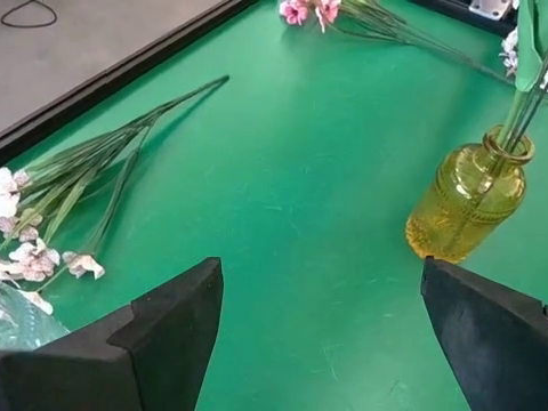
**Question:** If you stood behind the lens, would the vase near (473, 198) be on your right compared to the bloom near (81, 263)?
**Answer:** yes

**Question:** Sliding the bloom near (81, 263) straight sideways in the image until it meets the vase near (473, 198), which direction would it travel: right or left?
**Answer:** right

